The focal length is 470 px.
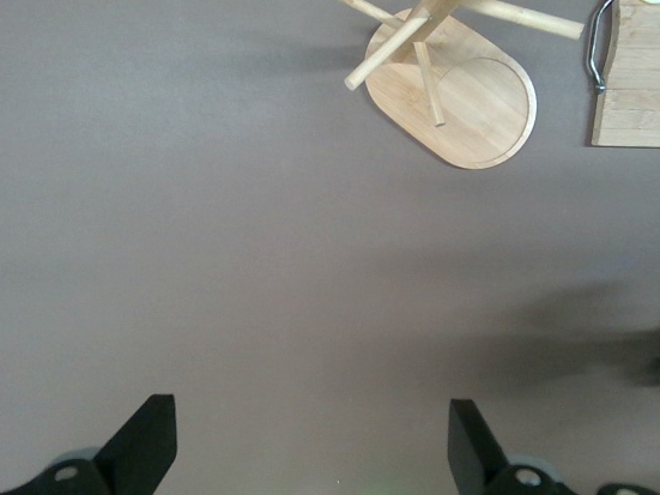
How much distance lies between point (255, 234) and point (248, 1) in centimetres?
27.0

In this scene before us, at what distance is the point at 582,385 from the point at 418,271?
29.2 centimetres

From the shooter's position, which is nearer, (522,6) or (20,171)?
(522,6)

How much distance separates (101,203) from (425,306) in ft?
1.427

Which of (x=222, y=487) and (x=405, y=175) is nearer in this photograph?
(x=405, y=175)

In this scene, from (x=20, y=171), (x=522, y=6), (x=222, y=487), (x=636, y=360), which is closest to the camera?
(x=522, y=6)

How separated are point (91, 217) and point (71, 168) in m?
0.064

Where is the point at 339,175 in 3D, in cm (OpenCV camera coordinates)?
(1.2, -8.8, 57.3)

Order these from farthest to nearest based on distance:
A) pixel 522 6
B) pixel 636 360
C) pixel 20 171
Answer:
pixel 636 360 > pixel 20 171 > pixel 522 6

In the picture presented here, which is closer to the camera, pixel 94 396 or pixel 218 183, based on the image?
pixel 218 183

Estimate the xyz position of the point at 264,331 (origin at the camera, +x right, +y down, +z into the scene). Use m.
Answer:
(-0.088, 0.112, 0.624)

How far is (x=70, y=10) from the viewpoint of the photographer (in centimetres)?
53.3

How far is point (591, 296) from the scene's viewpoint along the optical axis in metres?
0.606

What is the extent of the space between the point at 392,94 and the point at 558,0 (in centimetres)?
21.7

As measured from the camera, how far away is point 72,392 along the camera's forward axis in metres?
0.651

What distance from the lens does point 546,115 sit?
552 mm

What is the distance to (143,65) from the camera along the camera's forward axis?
21.51 inches

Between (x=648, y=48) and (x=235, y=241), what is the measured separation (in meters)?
0.537

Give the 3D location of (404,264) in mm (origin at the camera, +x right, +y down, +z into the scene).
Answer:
(96, 22, 599)

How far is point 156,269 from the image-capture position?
0.605m

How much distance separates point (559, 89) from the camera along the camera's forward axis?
544mm

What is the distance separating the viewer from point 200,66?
1.790 feet

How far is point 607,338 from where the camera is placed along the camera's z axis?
0.620 meters
